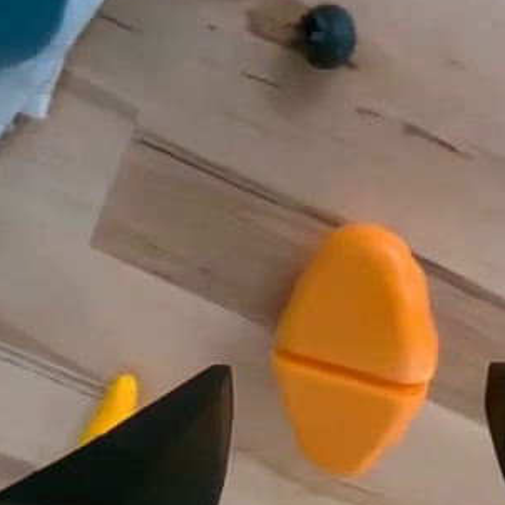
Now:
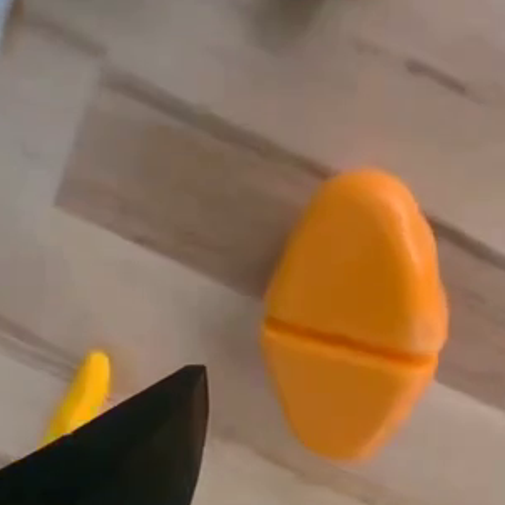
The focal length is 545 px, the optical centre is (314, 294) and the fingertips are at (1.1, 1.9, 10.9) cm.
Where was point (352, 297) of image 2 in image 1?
[353, 332]
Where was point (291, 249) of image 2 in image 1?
[301, 291]
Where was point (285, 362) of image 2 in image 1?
[294, 386]
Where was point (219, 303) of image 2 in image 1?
[234, 331]
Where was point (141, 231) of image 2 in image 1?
[166, 269]
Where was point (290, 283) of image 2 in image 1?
[300, 319]
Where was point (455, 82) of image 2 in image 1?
[445, 142]
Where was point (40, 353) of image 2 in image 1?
[71, 374]
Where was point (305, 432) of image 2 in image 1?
[313, 449]
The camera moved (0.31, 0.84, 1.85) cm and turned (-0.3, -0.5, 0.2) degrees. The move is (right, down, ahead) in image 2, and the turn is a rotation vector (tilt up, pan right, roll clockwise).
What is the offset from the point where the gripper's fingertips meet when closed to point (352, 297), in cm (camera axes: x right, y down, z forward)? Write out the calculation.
Match in image 1: (353, 332)
Lens distortion: small
With the camera's turn undone = (353, 332) rotated by (0.3, 0.5, -0.2) degrees = (358, 329)
Disparity in y = 329 - 297 = 32 px
Pixels from centre = 329 - 294 = 35 px
Depth = (focal length × move down - pixels from centre × move ahead) / disparity = (545 × 0.84 - 35 × 1.85) / 32 = (457.8 - 64.75) / 32 = 393.05 / 32 = 12.3 cm
Right of the camera = (x - centre x) × depth / focal length = (352 - 314) × 12.3 / 545 = 0.9 cm
Down from the camera = (y - centre y) × depth / focal length = (297 - 294) × 12.3 / 545 = 0.1 cm
From the fingertips = (right, down, depth) - fingertips = (0.9, 0.1, 12.3) - (1.1, 1.9, 10.9) = (-0.2, -1.8, 1.4) cm
Between the fingers? no
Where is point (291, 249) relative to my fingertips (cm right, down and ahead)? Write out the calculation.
Match in image 1: (301, 291)
Lens distortion: small
With the camera's turn undone = (301, 291) rotated by (0.3, 0.5, -0.2) degrees = (306, 288)
Disparity in y = 288 - 249 = 39 px
Pixels from centre = 288 - 294 = -6 px
Depth = (focal length × move down - pixels from centre × move ahead) / disparity = (545 × 0.84 - (-6) × 1.85) / 39 = (457.8 - (-11.1)) / 39 = 468.9 / 39 = 12.0 cm
Right of the camera = (x - centre x) × depth / focal length = (291 - 314) × 12.0 / 545 = -0.5 cm
Down from the camera = (y - centre y) × depth / focal length = (249 - 294) × 12.0 / 545 = -1.0 cm
From the fingertips = (right, down, depth) - fingertips = (-0.5, -1.0, 12.0) - (1.1, 1.9, 10.9) = (-1.6, -2.9, 1.1) cm
Between the fingers? no
